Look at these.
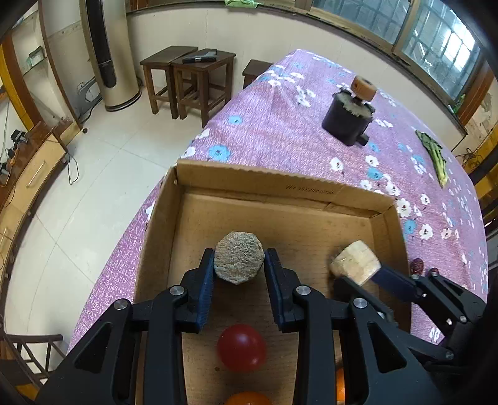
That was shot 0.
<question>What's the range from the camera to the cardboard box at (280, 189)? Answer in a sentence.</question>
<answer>From the viewpoint of this photo, the cardboard box at (280, 189) is 140 millimeters away.</answer>
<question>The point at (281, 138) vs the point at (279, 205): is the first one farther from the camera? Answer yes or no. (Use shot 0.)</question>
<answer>Yes</answer>
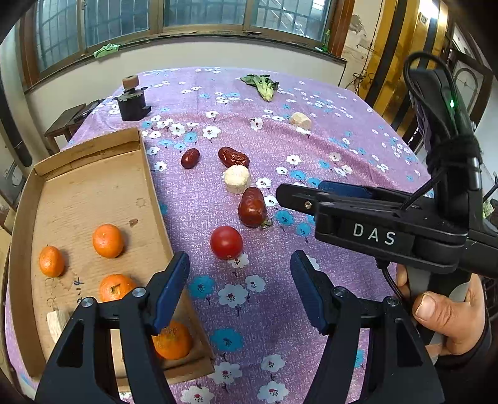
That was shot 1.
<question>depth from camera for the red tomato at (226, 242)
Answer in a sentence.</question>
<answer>The camera's distance to the red tomato at (226, 242) comes out to 166 millimeters.</answer>
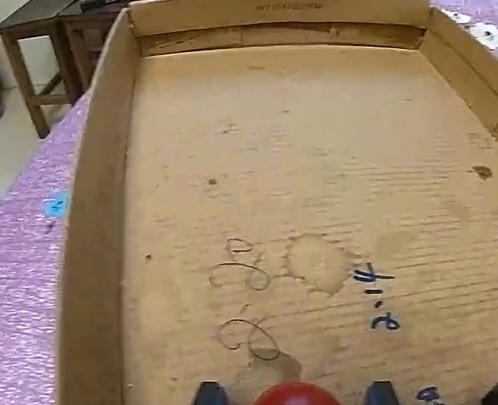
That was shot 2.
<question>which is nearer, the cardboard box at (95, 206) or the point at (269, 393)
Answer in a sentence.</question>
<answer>Of the cardboard box at (95, 206) and the point at (269, 393), the lower depth value goes to the point at (269, 393).</answer>
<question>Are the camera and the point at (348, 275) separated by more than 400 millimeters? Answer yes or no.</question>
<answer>No</answer>
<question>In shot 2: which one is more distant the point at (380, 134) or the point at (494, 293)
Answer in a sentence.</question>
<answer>Of the pair the point at (380, 134) and the point at (494, 293), the one farther out is the point at (380, 134).</answer>
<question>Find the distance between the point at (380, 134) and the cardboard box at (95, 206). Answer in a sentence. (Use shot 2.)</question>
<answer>The vector from the point at (380, 134) to the cardboard box at (95, 206) has a length of 137 millimeters.</answer>
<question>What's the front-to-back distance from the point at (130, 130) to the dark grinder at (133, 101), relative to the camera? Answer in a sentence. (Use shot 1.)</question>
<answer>The dark grinder at (133, 101) sits deeper in the scene than the point at (130, 130), by 52 millimeters.</answer>
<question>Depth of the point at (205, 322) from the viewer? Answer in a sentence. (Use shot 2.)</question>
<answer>The distance between the lens and the point at (205, 322) is 146 millimeters.</answer>
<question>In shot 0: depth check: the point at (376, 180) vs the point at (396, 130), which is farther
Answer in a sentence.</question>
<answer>Of the point at (376, 180) and the point at (396, 130), the one farther from the camera is the point at (396, 130).</answer>
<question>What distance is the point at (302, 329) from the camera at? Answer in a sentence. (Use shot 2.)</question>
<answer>The point at (302, 329) lies at roughly 143 millimeters from the camera.</answer>
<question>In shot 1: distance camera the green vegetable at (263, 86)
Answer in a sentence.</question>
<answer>Looking through the camera, the green vegetable at (263, 86) is about 422 millimeters away.</answer>
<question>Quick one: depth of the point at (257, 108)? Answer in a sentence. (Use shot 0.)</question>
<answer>The distance between the lens and the point at (257, 108) is 221 millimeters.</answer>
